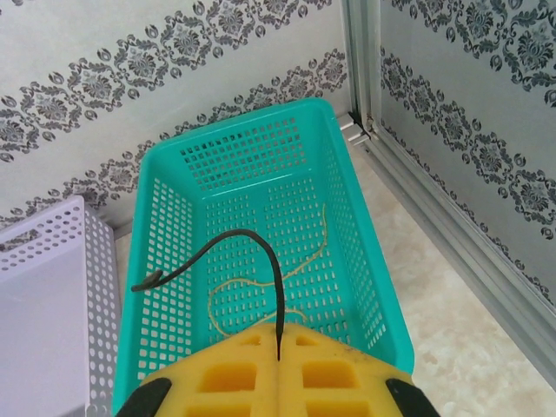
is the point at (303, 392) closer than 3 centimeters to the camera
Reply YES or NO. Answer: NO.
Which one is closer up, the point at (444, 245) or the point at (230, 182)? Answer: The point at (444, 245).
Farther one, the point at (381, 277) or the point at (390, 189)? Answer: The point at (390, 189).
Tell me the distance from the camera to the point at (121, 134). Answer: Roughly 46.1 centimeters.
